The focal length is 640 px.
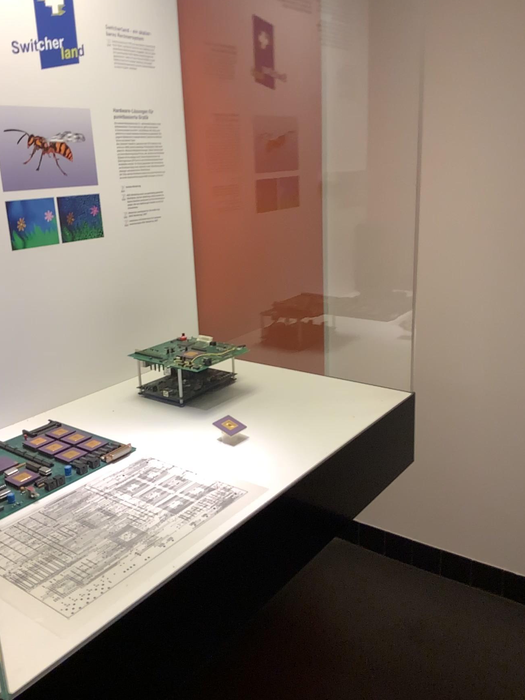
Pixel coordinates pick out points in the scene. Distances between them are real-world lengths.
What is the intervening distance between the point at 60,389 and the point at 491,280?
122 cm

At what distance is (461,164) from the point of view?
180 cm

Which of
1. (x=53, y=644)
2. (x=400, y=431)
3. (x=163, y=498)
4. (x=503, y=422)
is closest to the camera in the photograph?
(x=53, y=644)

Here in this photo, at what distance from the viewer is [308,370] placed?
60.7 inches

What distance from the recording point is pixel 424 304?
1.97 meters

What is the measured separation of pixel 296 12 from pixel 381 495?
5.10ft

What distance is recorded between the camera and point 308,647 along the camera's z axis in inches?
73.7

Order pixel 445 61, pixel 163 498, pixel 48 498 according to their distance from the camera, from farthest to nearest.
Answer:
pixel 445 61, pixel 163 498, pixel 48 498

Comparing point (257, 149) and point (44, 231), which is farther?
point (257, 149)

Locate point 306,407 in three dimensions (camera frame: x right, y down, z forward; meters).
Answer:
(0.08, 0.11, 1.24)

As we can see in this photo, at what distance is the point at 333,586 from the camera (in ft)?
6.93

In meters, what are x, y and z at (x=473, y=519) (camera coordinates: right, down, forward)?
(0.67, 0.54, 2.06)

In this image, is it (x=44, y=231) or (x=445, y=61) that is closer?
(x=44, y=231)

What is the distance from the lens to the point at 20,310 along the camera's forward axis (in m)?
1.18

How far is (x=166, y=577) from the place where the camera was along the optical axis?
30.1 inches

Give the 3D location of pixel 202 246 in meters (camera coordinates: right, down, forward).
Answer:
(-0.15, -0.26, 1.63)

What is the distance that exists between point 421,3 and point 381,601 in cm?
168

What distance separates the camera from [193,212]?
62.1 inches

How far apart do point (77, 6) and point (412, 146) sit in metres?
0.68

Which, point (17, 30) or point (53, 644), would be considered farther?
point (17, 30)

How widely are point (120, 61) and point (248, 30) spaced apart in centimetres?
53

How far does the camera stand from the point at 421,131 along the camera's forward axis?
6.07ft

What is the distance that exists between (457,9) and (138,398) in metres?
1.32
